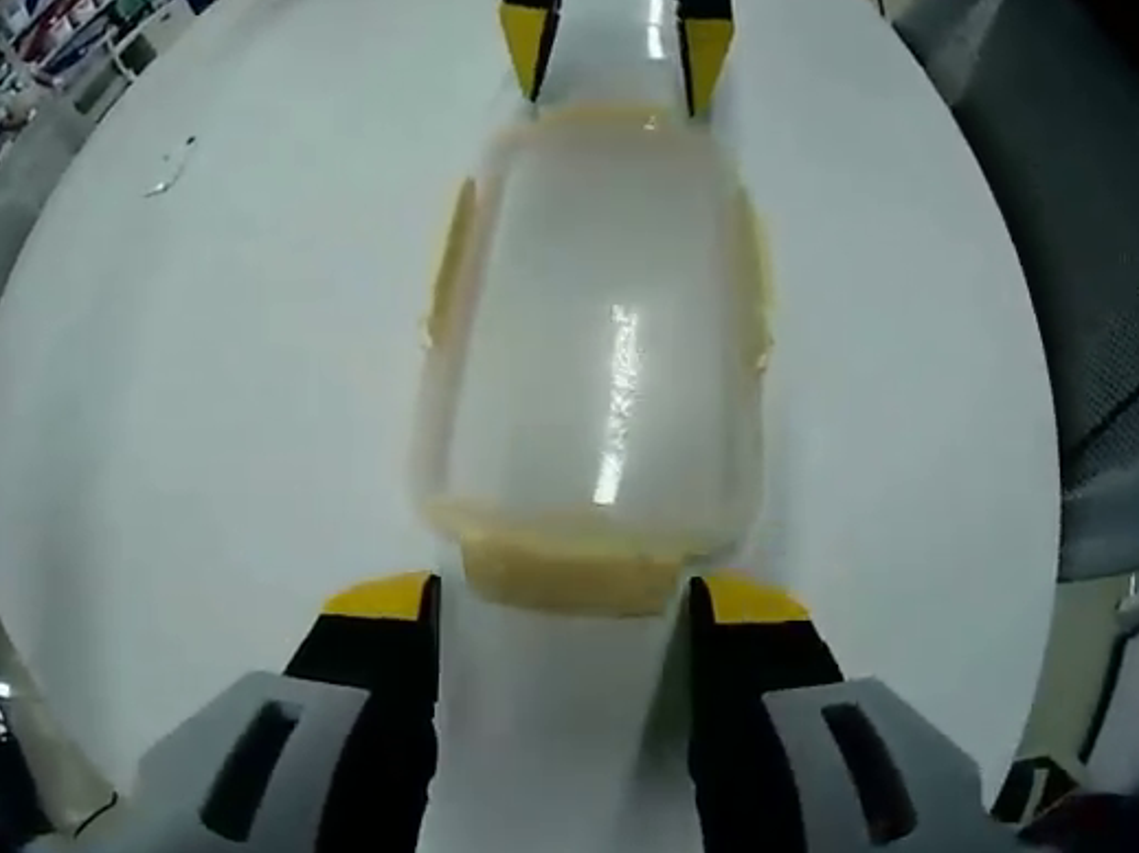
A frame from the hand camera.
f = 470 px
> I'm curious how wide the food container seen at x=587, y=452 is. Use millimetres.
118 millimetres
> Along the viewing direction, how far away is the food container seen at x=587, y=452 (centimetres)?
14.5 centimetres
